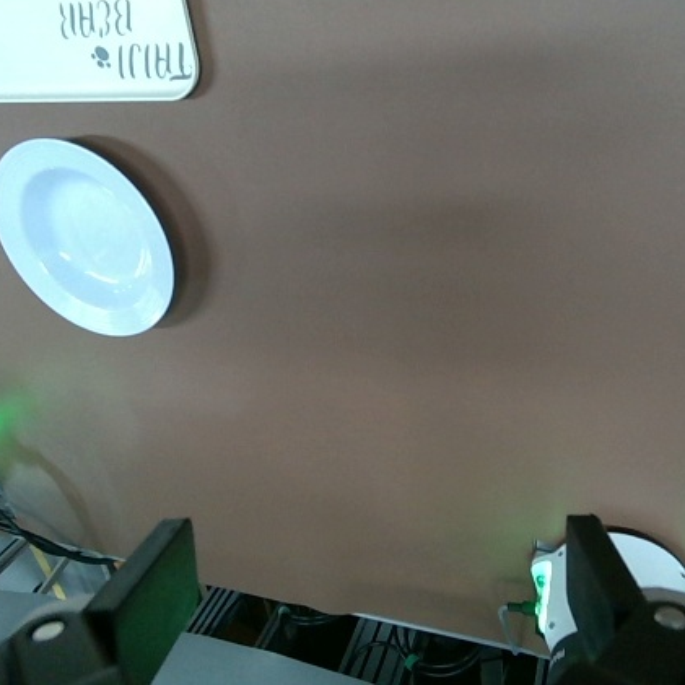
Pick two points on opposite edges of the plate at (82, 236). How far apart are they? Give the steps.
Actual size ≈ 21.8 cm
Opposite edges: (3, 158), (162, 316)
Apparent size = √((162 − 3)² + (316 − 158)²) = 224 px
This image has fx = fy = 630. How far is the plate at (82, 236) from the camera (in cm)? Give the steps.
Distance = focal length × actual size / apparent size = 630 × 21.8 / 224 = 61.3 cm
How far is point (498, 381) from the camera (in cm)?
61.1
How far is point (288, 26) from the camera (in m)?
0.511
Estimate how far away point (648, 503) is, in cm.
62.5
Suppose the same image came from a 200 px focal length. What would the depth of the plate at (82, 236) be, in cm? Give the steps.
Distance = focal length × actual size / apparent size = 200 × 21.8 / 224 = 19.5 cm
